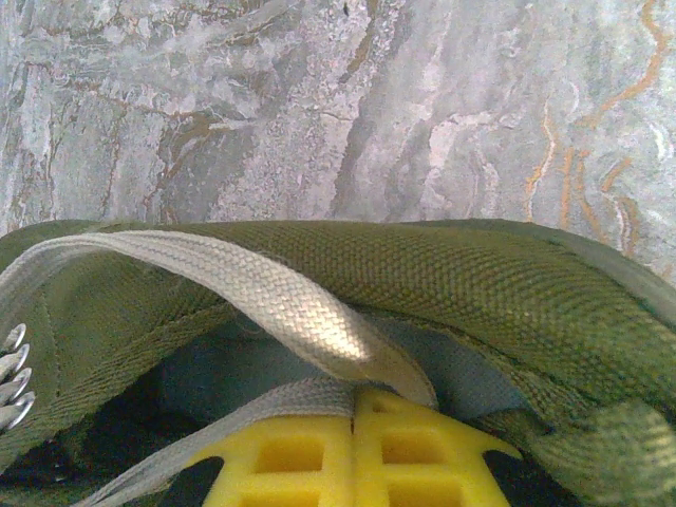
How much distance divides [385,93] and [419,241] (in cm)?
7.2

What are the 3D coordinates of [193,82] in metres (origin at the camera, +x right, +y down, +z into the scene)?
(-0.059, -0.067, 0.162)

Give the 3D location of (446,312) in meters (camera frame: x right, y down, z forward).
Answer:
(0.015, 0.009, 0.062)

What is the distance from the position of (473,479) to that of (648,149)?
0.262ft

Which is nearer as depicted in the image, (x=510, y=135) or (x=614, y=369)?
(x=614, y=369)

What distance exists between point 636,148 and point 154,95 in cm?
17.2

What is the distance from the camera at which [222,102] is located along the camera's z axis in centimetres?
15.4

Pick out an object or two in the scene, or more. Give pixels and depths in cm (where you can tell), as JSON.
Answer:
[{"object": "olive-green shoe", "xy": [496, 285], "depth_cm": 6.0}, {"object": "cream lace", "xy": [285, 306]}]

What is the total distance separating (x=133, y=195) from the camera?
0.18 metres

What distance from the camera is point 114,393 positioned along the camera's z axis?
0.08m

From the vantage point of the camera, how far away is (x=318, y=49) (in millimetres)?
134

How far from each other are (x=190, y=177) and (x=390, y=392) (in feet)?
0.39

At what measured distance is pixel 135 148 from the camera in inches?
7.00

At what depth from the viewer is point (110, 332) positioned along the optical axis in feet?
0.27

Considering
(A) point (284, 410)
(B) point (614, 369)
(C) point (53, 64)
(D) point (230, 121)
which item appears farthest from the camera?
(C) point (53, 64)

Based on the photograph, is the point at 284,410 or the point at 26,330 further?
the point at 26,330

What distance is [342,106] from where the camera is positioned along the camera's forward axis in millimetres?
128

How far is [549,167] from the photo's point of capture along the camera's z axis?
0.10m
